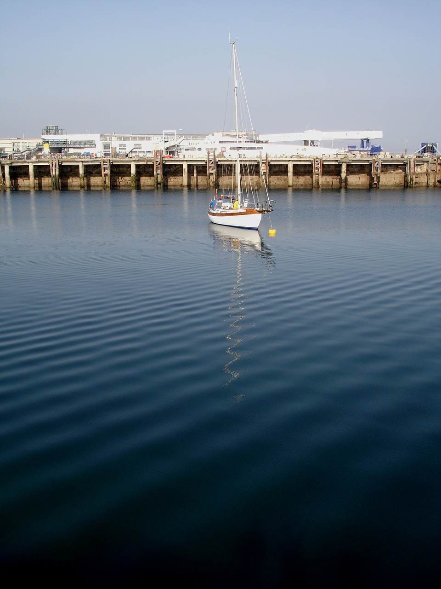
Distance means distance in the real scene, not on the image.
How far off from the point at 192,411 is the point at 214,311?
296 inches

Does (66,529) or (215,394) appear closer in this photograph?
(66,529)

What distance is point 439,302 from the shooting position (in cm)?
1838

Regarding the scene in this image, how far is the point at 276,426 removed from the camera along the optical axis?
31.4 feet

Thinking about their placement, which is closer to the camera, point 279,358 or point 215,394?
point 215,394

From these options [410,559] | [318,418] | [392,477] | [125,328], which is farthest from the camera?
[125,328]

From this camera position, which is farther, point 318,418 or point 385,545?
point 318,418

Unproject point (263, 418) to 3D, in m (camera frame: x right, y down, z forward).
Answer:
(0.82, 2.32, 9.92)

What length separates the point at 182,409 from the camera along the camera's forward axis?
1028 centimetres

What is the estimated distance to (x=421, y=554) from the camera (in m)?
6.48

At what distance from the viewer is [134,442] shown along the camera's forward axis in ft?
29.8

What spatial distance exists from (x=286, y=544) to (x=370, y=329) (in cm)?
969

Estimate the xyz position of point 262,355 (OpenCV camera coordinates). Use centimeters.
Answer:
(106, 154, 1339)

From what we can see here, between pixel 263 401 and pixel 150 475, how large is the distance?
3239 mm

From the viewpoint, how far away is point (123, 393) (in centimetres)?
1105

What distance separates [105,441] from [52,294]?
11.9 m

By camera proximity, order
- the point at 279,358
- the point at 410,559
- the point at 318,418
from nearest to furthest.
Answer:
1. the point at 410,559
2. the point at 318,418
3. the point at 279,358

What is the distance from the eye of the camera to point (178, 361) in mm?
12836

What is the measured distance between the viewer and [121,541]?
670 centimetres

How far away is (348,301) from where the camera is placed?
1864 cm

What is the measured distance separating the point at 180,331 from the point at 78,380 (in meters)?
4.18

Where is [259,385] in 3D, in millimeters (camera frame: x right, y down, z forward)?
(857, 1979, 11484)

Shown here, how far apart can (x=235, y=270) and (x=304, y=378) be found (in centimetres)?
1371
